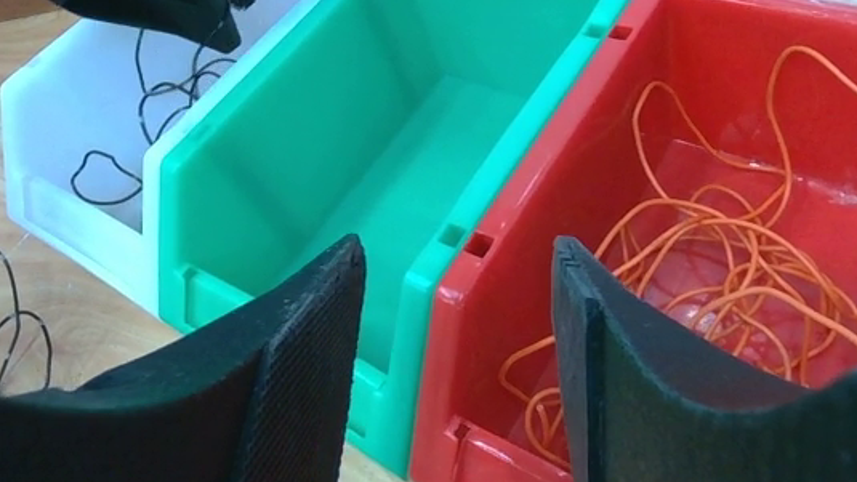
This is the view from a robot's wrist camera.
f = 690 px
Q1. What is the separation between the fingertips and the white bin near (71, 93)? Report lengths in millimeters. A rough figure will do. Use a full sentence.
A1. The gap from the gripper tips to the white bin near (71, 93) is around 256 mm.

Q2. Should you shift left or right to be lined up with the green bin near (367, 136)? Use a full sentence.
A2. From the hand's current position, the green bin near (367, 136) is to the left.

Q3. In the approach direction, what's the distance between the fingertips and the green bin near (367, 136)? Report lengths in millimeters. A rough figure will do. Use a full sentence.
A3. For the fingertips to be even with the green bin near (367, 136), the arm must advance 131 mm.

